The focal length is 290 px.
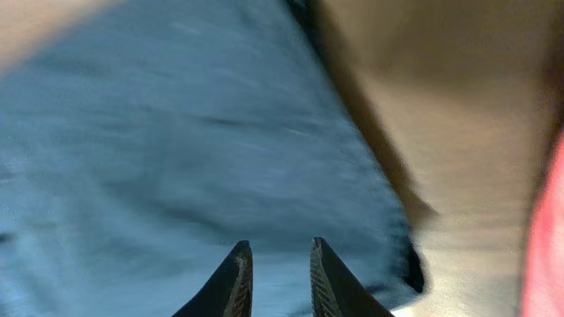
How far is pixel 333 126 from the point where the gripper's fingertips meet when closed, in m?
0.111

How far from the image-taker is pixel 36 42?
0.867ft

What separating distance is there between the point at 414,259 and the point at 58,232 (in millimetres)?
323

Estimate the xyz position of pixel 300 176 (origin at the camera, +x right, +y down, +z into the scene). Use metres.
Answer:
(0.015, 0.013, 0.199)

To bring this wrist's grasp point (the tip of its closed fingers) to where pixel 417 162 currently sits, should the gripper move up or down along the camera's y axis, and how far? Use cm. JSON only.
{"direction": "up", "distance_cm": 3.2}

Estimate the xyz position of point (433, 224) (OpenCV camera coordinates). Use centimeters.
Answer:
(9.4, 4.1, 17.5)

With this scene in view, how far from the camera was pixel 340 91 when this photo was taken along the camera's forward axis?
0.586ft

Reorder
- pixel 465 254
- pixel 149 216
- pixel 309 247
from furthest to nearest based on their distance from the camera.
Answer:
1. pixel 149 216
2. pixel 309 247
3. pixel 465 254

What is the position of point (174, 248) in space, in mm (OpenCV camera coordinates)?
(-90, 78, 244)

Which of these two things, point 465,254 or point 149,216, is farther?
point 149,216

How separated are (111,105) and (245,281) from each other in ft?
0.747

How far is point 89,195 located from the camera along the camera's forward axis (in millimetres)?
266

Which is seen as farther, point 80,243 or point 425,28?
point 80,243

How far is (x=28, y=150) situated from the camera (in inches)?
11.04

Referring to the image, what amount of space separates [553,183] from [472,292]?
0.079 metres

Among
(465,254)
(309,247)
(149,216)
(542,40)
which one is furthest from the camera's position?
(149,216)

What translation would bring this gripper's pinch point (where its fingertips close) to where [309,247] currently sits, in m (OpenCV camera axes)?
(0.022, 0.030, 0.109)

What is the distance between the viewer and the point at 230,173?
21.7 centimetres

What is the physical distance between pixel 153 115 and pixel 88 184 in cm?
10.2

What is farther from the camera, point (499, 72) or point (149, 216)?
point (149, 216)

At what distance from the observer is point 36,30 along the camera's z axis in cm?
26.1

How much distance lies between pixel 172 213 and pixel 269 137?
4.33 inches

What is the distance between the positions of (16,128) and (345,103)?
32.0 centimetres

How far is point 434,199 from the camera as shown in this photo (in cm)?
17.2

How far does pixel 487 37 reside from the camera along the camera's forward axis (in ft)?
0.480

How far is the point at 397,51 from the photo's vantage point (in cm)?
16.2

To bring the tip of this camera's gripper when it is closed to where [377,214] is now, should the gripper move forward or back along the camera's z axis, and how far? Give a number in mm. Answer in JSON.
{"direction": "forward", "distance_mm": 90}
